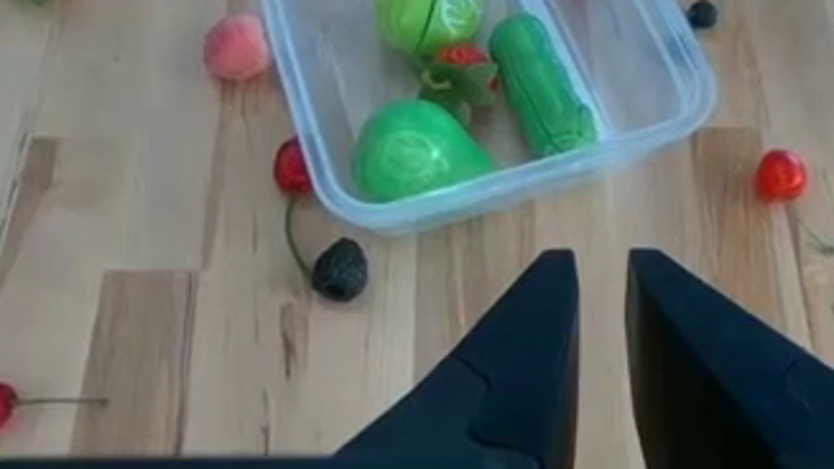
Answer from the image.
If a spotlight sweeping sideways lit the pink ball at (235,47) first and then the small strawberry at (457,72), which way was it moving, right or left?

right

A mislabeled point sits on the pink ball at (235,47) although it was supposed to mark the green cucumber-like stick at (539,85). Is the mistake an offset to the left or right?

left

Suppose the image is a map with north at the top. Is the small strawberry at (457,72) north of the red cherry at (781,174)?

yes

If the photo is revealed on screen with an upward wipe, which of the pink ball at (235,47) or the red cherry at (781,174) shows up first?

the red cherry

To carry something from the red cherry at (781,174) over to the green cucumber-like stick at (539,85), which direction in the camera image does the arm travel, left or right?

left

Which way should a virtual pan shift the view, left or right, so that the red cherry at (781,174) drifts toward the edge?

left

